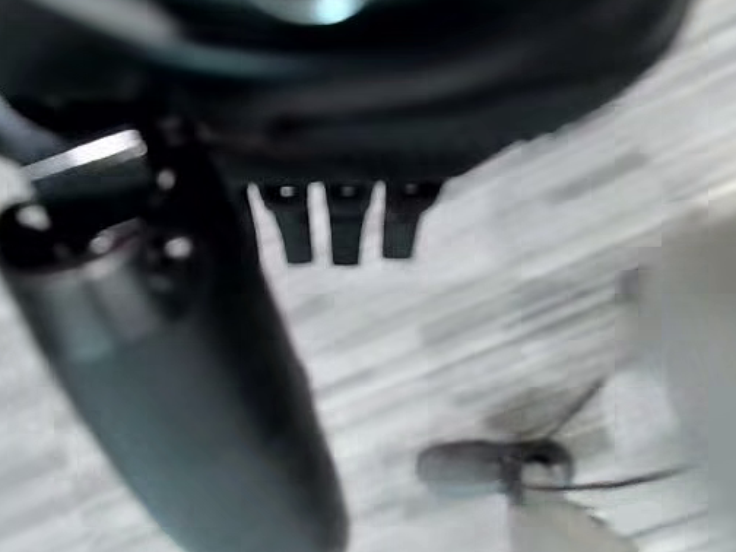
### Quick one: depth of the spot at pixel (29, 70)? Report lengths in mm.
45 millimetres from the camera.

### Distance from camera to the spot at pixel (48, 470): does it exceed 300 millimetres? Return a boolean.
True

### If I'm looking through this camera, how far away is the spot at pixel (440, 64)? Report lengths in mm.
Roughly 48 millimetres.

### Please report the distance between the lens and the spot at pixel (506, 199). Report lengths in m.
The camera is 0.612 metres from the spot at pixel (506, 199).

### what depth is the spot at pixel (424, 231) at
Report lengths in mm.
About 625 millimetres from the camera.

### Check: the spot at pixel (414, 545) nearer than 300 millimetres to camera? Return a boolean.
False

